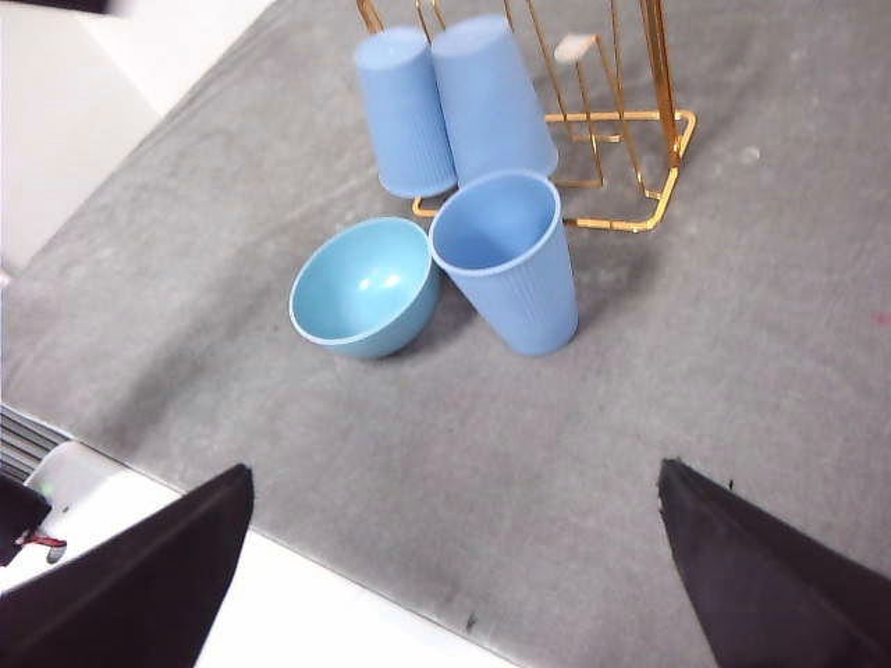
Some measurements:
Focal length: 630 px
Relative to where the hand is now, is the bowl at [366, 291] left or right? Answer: Left
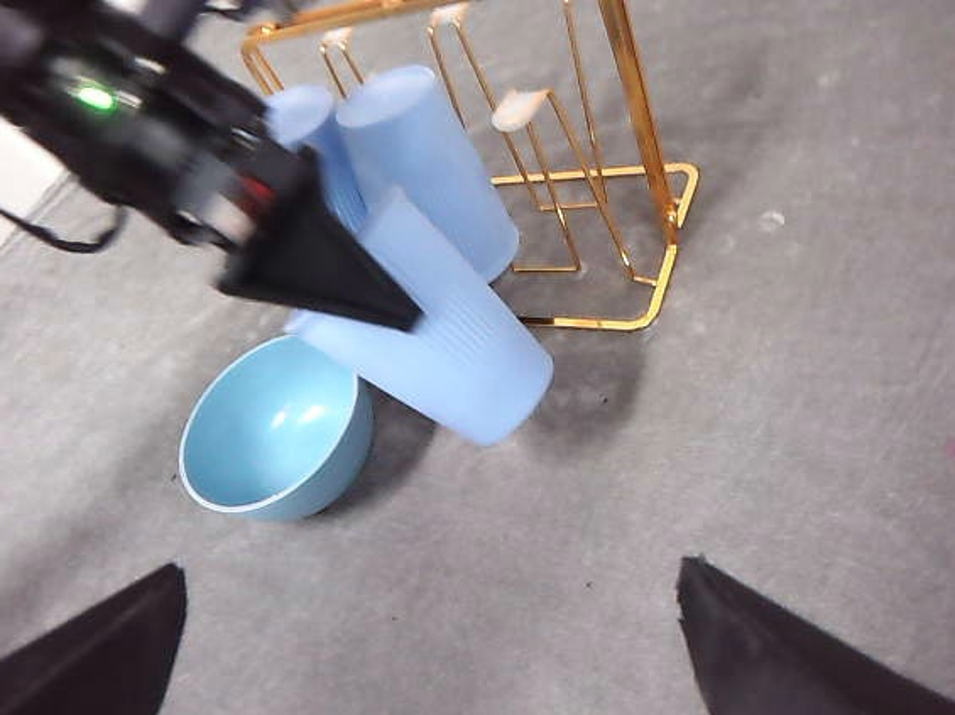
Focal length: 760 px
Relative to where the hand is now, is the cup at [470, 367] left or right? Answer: Right
